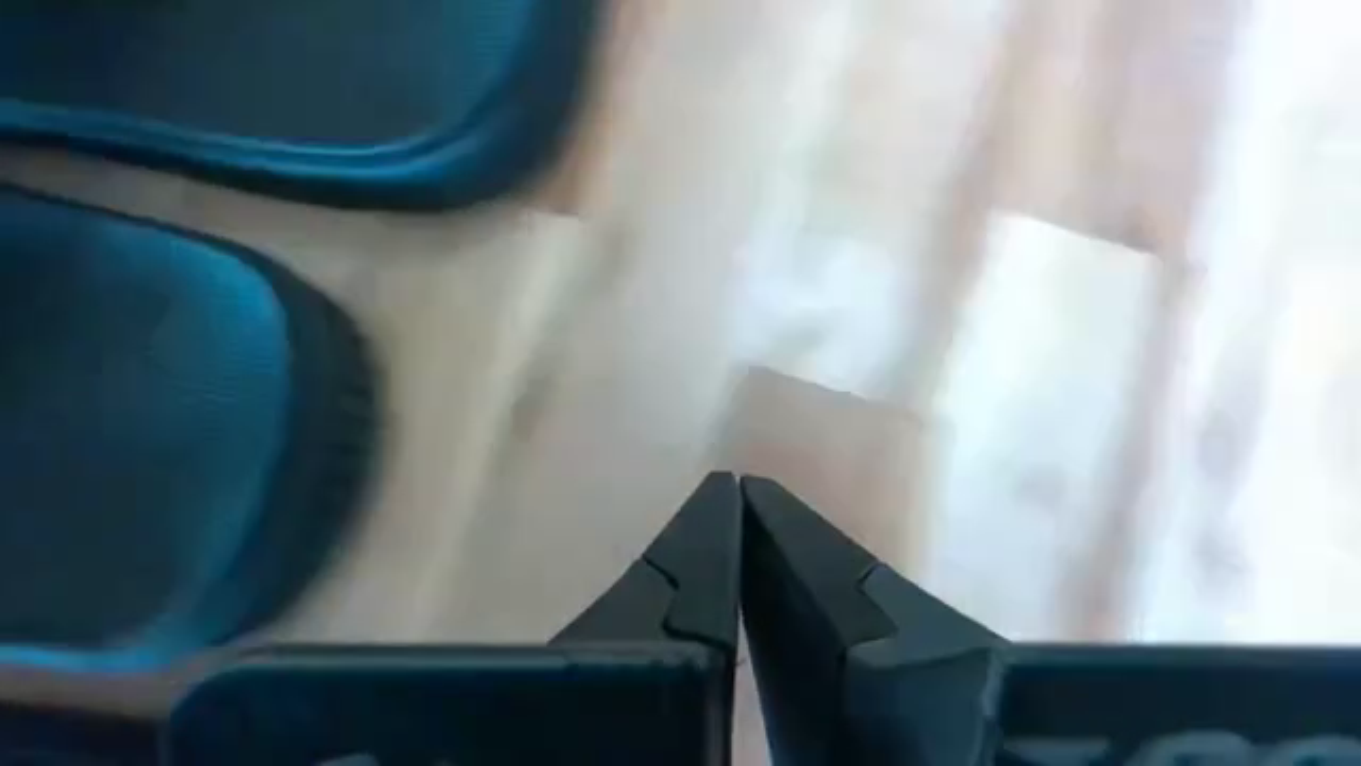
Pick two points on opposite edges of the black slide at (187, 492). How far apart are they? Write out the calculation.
True span ≈ 7.6 cm
Endpoints: (187, 235), (187, 652)
Span in the image = 652 − 235 = 417 px
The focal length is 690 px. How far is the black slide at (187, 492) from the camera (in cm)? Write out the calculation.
Depth = focal length × true span ÷ span in the image = 690 × 7.6 ÷ 417 = 12.6 cm
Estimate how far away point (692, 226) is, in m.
0.14
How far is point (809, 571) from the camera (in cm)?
7.1
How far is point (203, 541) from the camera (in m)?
0.12
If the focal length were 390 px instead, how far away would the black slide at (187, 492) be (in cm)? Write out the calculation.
Depth = focal length × true span ÷ span in the image = 390 × 7.6 ÷ 417 = 7.1 cm
